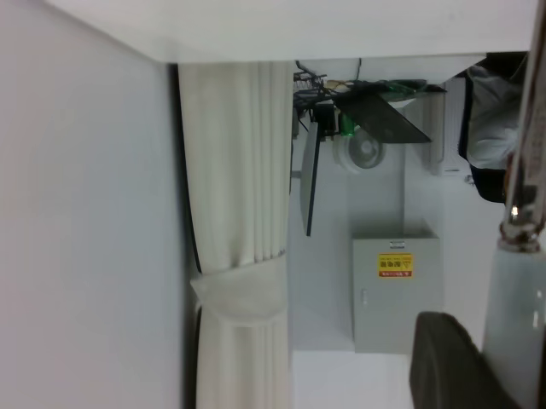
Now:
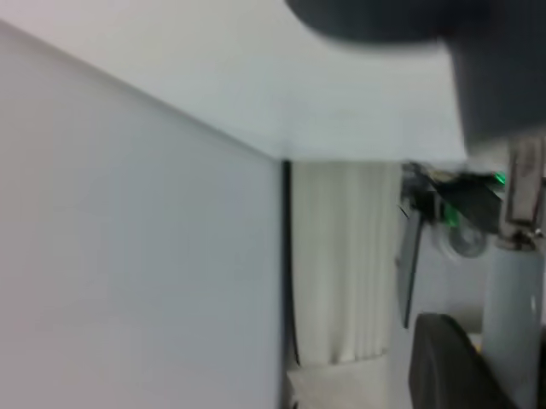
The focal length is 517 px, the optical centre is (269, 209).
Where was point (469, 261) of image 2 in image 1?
[367, 171]
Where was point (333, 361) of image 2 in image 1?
[234, 265]
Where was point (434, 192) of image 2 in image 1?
[333, 106]
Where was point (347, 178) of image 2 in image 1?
[237, 81]
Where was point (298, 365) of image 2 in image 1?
[200, 273]
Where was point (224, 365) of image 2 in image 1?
[118, 274]
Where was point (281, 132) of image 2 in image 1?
[155, 21]
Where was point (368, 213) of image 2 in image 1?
[261, 117]
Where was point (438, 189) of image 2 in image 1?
[335, 101]
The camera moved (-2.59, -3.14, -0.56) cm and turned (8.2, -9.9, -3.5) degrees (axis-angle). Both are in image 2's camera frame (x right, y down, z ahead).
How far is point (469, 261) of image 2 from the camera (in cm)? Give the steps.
Match in image 1: (367, 171)
Lens distortion: small
Corrected for the turn = (367, 171) rotated by (-8.2, 9.9, 3.5) degrees = (464, 254)
Disparity in y = 254 - 261 = -7 px, too small to triangulate
Depth by eye ≈ 333.8 cm
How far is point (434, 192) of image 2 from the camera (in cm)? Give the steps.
Match in image 1: (333, 106)
Lens distortion: small
Corrected for the turn = (333, 106) rotated by (-8.2, 9.9, 3.5) degrees = (429, 186)
Disparity in y = 186 - 192 = -6 px, too small to triangulate
Depth by eye ≈ 215.2 cm
